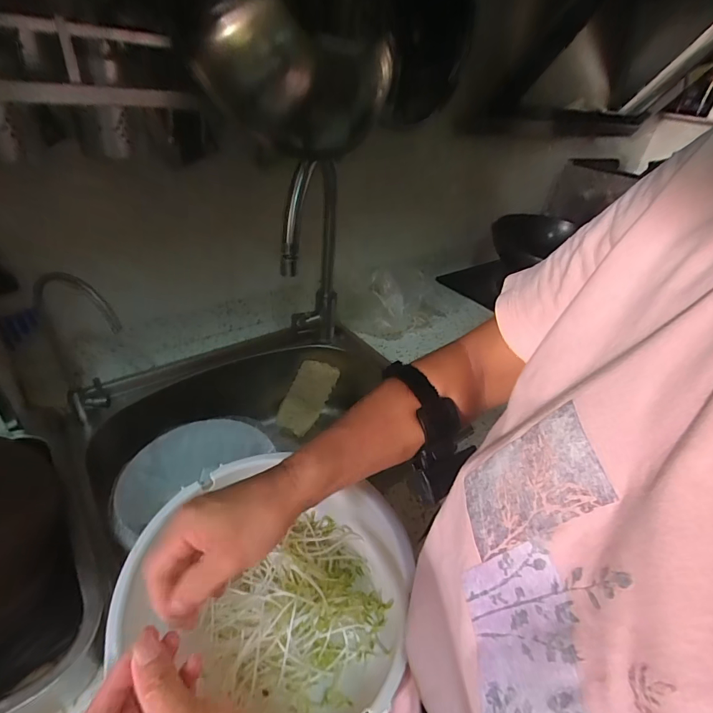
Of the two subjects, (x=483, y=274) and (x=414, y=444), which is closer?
(x=414, y=444)

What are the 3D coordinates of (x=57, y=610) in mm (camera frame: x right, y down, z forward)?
(-288, 245, 386)

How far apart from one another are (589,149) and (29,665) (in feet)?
6.280

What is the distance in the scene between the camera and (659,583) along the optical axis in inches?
6.18

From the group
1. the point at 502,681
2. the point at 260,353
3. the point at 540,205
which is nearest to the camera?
the point at 502,681

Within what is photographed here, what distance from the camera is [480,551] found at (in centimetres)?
26.4

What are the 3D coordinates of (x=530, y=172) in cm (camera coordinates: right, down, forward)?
(57.2, -60.2, 131.6)

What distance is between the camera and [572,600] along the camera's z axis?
204 millimetres

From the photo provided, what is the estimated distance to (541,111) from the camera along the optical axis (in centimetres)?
105.9

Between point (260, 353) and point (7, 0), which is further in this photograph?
point (260, 353)

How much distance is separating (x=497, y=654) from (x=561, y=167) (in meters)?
1.514

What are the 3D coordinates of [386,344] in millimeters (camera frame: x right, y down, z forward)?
(63, -25, 856)

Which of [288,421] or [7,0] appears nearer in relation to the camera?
[7,0]

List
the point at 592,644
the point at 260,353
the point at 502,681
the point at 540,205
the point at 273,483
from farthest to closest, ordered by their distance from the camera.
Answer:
the point at 540,205, the point at 260,353, the point at 273,483, the point at 502,681, the point at 592,644

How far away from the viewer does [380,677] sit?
34.7 centimetres

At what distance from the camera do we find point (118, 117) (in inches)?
17.62

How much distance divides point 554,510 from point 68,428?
0.669m

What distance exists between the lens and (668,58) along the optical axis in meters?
1.125

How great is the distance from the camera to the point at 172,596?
265mm

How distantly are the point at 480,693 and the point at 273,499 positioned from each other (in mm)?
167

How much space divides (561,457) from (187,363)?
26.86 inches

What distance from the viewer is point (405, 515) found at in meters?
0.535

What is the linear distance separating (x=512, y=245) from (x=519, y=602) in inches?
40.91
